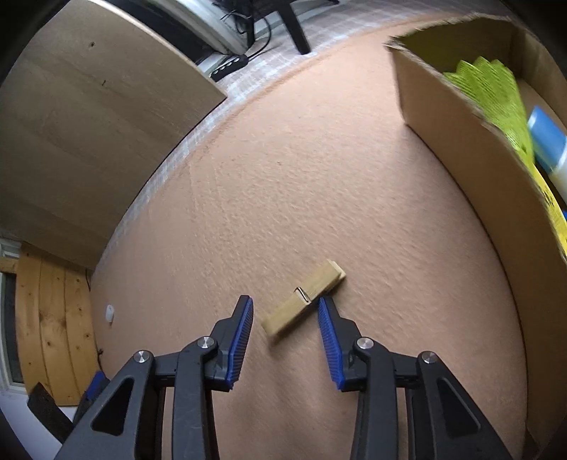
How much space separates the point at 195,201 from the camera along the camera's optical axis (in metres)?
0.206

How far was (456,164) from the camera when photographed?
3.36 inches

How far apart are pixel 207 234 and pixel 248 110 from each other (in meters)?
0.134

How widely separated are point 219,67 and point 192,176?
0.743ft

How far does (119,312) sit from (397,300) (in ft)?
1.336

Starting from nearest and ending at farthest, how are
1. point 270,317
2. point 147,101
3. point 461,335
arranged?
point 461,335
point 270,317
point 147,101

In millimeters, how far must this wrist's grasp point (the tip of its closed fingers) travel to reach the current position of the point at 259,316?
28

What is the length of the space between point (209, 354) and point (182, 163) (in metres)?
0.245

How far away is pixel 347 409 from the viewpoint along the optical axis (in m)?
0.104

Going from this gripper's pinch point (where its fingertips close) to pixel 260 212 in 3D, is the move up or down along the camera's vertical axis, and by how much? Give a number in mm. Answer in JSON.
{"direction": "up", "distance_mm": 60}

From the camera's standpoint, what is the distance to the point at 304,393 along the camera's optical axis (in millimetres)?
120

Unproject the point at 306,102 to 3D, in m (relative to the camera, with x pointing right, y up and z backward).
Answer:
(0.018, 0.121, -0.159)

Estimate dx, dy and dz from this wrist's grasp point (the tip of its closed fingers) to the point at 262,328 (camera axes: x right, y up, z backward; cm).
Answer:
(-1.6, -2.2, -1.4)

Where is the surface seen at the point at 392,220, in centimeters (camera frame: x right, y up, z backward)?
(6.1, 1.4, -11.3)

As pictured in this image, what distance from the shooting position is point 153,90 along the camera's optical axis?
0.607ft

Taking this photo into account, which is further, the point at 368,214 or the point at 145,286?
the point at 145,286

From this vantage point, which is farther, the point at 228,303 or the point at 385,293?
the point at 228,303

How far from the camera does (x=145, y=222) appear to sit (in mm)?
265

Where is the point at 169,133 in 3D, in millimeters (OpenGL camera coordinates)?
(-160, 154, -243)

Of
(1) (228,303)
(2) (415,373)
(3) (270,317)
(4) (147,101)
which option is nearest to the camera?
(2) (415,373)

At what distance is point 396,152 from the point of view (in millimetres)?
116

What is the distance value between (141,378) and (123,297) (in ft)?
1.055

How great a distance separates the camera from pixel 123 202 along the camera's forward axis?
0.988ft

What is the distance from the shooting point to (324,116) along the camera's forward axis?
0.482 ft

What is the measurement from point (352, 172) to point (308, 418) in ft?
0.553

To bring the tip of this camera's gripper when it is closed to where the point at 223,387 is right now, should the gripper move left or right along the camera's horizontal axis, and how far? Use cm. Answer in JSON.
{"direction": "left", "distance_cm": 2.2}

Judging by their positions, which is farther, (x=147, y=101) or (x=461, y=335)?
(x=147, y=101)
